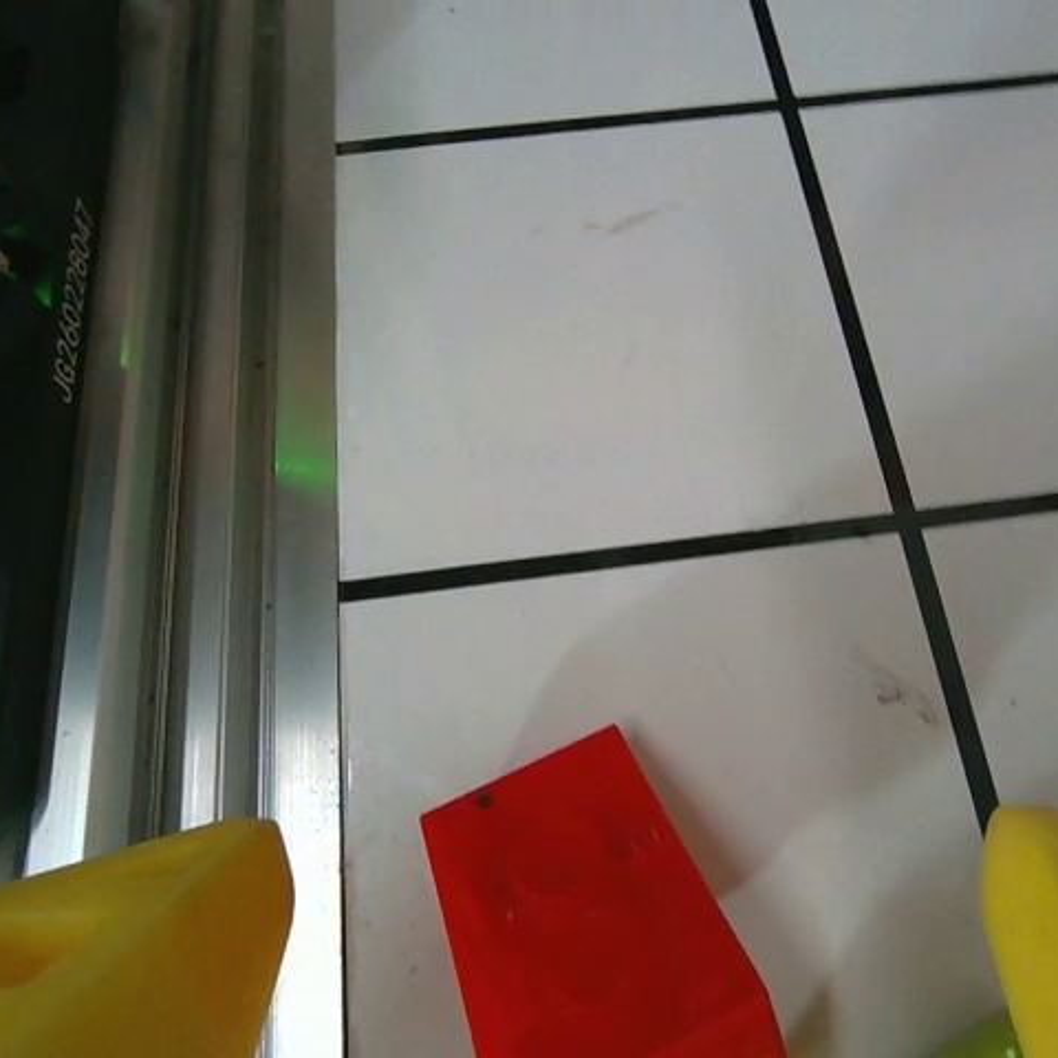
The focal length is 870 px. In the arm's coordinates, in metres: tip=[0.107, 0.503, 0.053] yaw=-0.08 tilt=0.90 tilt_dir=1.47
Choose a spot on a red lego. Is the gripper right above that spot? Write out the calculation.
Red lego: at (596, 948)
Where the gripper would land: (626, 876)
Error right in the picture ≈ -0.003 m
Error up in the picture ≈ -0.008 m
Picture right, in the arm's axes = (cos(yaw), sin(yaw)) = (cos(-0.08), sin(-0.08)) = (0.997, -0.080)
Picture up, in the arm's axes = (-sin(yaw), cos(yaw)) = (0.080, 0.997)
Move = error right × picture right + error up × picture up = -0.003 × (0.997, -0.080) + (-0.008) × (0.080, 0.997) = (-0.004, -0.008) m
Goal = tip + move = (0.107, 0.503) + (-0.004, -0.008) = (0.103, 0.495) m
Length of the move = √((-0.004)² + (-0.008)²) = 0.009 m
Lined up (within 0.02 m)? 0.009 < 0.02, so yes
